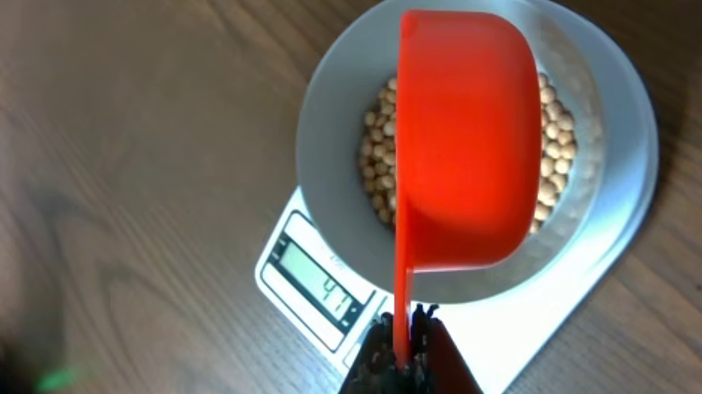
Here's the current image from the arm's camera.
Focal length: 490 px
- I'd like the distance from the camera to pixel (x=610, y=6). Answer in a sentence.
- The camera depth at pixel (x=610, y=6) is 8.6 inches.
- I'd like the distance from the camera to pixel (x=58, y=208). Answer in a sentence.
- The camera depth at pixel (x=58, y=208) is 16.8 inches.
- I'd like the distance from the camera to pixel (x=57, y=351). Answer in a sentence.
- The camera depth at pixel (x=57, y=351) is 17.0 inches.
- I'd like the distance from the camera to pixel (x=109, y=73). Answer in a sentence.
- The camera depth at pixel (x=109, y=73) is 15.5 inches.
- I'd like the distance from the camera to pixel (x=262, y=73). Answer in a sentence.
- The camera depth at pixel (x=262, y=73) is 12.6 inches.
